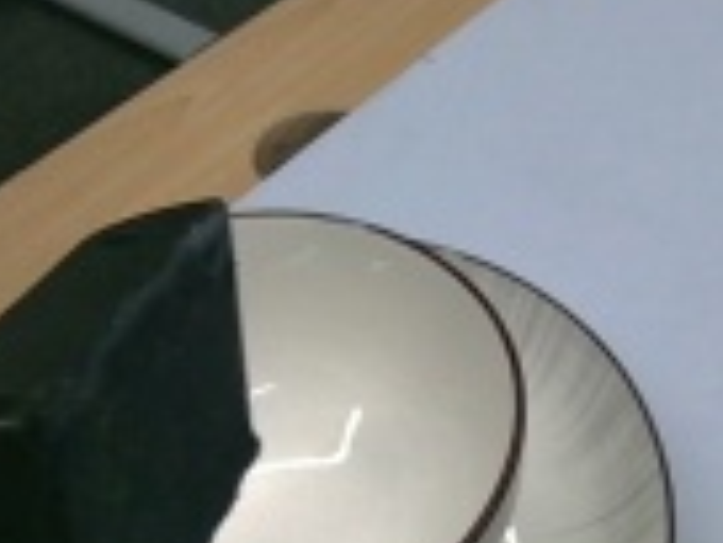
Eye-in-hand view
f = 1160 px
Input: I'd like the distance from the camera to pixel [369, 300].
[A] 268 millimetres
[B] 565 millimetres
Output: A
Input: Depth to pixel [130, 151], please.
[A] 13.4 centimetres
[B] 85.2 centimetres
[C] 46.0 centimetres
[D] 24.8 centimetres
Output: C
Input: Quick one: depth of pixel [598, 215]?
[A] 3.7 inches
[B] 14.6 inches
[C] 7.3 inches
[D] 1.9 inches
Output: B
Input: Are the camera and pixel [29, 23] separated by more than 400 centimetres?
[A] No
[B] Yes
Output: A
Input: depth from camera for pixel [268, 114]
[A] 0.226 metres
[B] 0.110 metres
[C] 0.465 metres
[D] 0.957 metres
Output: C
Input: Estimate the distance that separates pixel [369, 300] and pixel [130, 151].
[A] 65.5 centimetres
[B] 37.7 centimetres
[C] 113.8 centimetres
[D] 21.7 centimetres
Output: D
